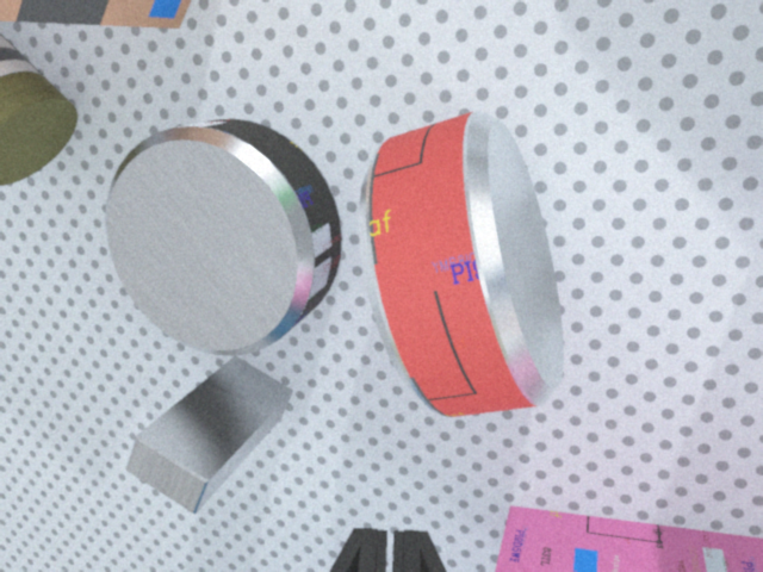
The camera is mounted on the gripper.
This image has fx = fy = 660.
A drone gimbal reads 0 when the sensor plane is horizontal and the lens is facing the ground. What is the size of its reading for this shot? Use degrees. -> 27
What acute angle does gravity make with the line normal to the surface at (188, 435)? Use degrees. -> 90
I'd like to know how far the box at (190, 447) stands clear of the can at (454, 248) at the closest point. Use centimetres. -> 8
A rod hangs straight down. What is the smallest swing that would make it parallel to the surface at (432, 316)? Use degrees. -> 86
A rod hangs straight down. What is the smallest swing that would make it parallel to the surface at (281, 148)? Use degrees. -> 0
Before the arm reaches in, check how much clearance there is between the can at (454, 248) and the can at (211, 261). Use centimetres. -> 4
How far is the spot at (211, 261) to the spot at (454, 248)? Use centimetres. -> 11
